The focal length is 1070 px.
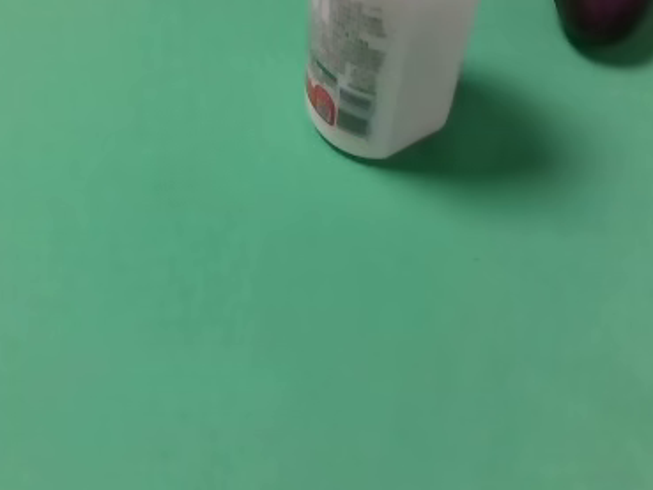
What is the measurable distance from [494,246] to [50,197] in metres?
0.166

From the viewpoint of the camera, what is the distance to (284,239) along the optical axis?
39.7 centimetres

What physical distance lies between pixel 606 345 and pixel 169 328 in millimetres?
152

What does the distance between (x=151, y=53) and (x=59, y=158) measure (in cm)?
6.1

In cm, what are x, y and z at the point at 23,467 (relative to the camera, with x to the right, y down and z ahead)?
(-9.9, 7.3, 35.2)

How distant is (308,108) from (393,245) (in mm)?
68

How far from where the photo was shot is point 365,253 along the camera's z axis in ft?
1.299

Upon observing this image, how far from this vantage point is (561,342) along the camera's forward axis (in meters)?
0.384

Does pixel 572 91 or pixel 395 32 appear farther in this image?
pixel 572 91

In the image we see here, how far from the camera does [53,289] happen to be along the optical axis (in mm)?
383

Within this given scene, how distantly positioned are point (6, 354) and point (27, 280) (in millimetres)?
29

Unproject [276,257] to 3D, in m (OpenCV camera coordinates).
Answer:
(-0.018, 0.005, 0.394)

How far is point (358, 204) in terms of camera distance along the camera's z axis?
40.6 centimetres

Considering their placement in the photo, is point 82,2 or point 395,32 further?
point 82,2

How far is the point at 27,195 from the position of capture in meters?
0.400

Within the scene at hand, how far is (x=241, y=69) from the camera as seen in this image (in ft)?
1.419

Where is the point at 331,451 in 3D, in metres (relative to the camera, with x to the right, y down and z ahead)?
(0.002, 0.068, 0.361)

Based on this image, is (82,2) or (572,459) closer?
(572,459)

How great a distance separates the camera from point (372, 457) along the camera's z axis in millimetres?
361

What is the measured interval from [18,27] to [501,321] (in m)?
0.228

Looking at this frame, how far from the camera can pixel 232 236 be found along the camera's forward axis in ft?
1.301
